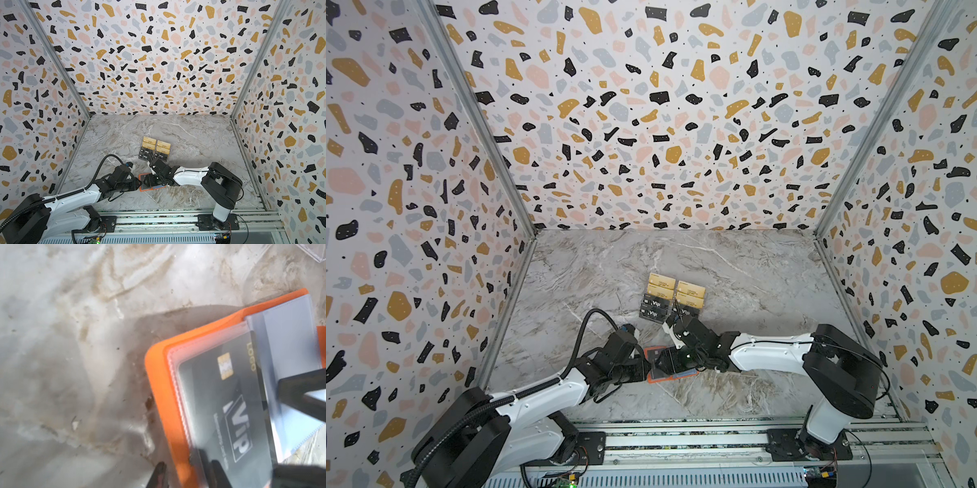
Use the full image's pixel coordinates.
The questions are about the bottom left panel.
Operator: how far is the card holder @ 161,386 off the gripper centerline, left or right, in millimeters? Roughly is fine.
Robot: 10 millimeters to the left, approximately.
Operator: Tell me the along-axis distance from the gripper's tips to the card holder @ 161,386. Give it in millimeters. Roughly is fine.
Robot: Roughly 11 millimeters.
Operator: Looking at the wrist feed, should the fingers be moved up or down to point at the card holder @ 161,386?
Robot: Move the hand up.
